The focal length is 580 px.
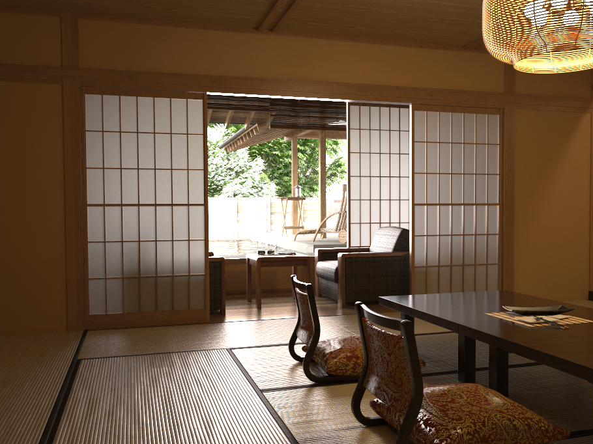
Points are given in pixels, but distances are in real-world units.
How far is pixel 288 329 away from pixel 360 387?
214 cm

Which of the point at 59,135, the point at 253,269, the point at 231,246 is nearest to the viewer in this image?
the point at 59,135

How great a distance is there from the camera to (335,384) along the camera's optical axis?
3.10 metres

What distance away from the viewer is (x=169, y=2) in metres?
4.36

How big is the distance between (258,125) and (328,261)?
3.08m

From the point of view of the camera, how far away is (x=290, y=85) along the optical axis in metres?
5.03

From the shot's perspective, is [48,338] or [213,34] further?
[213,34]

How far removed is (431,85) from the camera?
5.42 m

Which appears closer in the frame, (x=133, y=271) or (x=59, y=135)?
(x=59, y=135)

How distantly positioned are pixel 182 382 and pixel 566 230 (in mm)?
4410

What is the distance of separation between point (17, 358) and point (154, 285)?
372cm

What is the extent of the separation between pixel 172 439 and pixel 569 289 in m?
4.86

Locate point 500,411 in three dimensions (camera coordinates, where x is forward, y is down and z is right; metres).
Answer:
(2.21, 0.73, 0.79)

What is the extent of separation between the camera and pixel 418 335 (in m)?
4.31

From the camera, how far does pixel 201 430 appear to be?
8.13 ft

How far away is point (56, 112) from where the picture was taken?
4.54 metres

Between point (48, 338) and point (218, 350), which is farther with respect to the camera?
point (48, 338)

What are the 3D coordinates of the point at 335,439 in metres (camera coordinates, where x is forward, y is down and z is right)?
(2.36, 0.89, 0.16)

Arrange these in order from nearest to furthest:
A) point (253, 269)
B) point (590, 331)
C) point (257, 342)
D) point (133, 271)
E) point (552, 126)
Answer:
point (590, 331)
point (257, 342)
point (552, 126)
point (253, 269)
point (133, 271)

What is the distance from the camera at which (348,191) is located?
7.00 metres

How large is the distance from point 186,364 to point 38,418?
1052 mm

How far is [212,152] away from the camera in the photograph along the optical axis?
56.9 ft

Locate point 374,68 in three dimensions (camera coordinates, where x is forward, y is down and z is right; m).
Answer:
(5.26, -1.39, 0.71)
